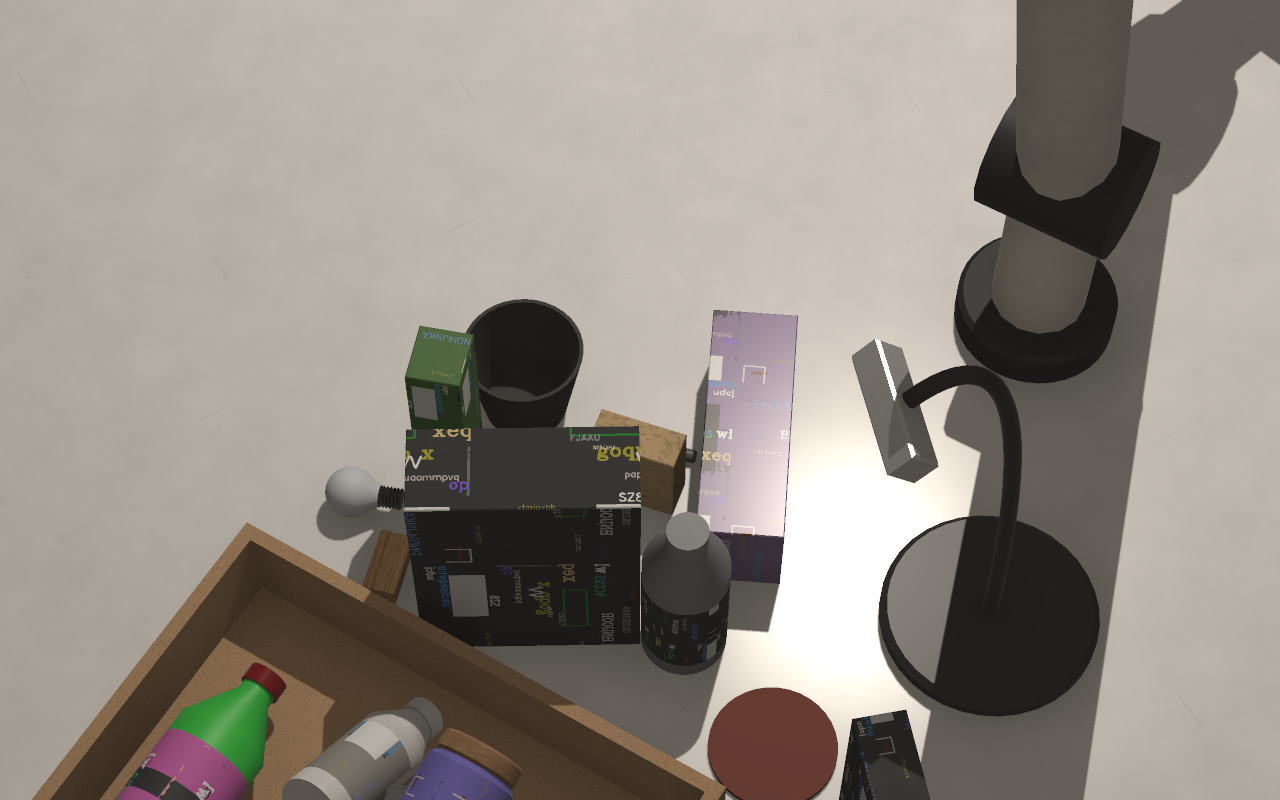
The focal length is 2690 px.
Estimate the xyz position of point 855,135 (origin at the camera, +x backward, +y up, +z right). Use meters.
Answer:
(-2.222, 0.219, 0.178)

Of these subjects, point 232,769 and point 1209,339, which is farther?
point 1209,339

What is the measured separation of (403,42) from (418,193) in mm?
159

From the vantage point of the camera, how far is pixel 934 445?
2.07 metres

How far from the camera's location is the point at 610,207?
7.162 ft

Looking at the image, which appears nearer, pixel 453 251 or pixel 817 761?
pixel 817 761

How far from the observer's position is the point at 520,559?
186.0 cm

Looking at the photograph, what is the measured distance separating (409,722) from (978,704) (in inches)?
16.09

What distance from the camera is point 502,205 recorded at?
2184 millimetres

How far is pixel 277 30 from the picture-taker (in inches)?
89.71

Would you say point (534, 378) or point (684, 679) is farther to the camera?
point (534, 378)

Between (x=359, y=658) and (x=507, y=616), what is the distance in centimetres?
11.9

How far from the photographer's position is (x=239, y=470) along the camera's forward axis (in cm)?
205.2

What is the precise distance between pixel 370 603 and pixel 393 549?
3.80 inches

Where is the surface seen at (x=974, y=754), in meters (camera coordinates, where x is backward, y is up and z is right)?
(-1.930, -0.254, 0.240)

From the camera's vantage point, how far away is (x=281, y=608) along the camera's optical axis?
1987 millimetres

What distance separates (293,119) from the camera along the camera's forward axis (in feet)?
7.31
